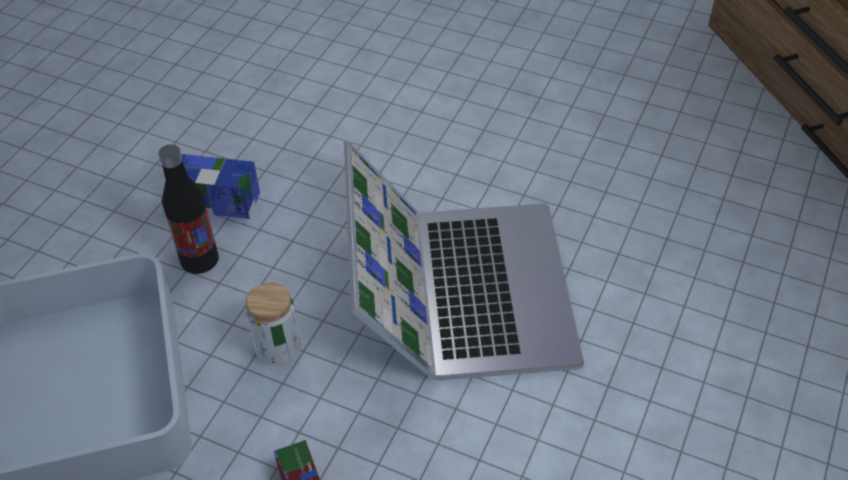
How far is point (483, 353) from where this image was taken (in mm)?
1455

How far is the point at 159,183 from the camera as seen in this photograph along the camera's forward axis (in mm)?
1713

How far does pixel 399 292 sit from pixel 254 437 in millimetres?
280

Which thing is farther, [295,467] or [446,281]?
[446,281]

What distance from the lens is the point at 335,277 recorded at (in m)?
1.570

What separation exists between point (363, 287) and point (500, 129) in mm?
548

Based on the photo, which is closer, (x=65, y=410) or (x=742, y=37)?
(x=65, y=410)

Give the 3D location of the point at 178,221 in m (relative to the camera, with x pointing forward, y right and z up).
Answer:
(1.491, -0.357, 0.027)

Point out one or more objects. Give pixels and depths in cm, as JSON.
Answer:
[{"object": "box", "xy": [225, 184], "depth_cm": 160.7}, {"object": "laptop", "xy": [458, 282], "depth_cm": 154.3}]

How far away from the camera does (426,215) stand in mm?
1636

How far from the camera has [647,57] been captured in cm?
190.7

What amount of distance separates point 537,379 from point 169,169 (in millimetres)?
594

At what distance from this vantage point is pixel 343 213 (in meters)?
1.659

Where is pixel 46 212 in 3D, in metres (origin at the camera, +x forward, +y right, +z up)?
(1.673, -0.617, 0.045)

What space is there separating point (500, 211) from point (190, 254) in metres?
0.488

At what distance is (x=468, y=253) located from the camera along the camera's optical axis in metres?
1.580

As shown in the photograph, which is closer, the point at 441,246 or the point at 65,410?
the point at 65,410

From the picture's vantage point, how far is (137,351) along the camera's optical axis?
1.481m
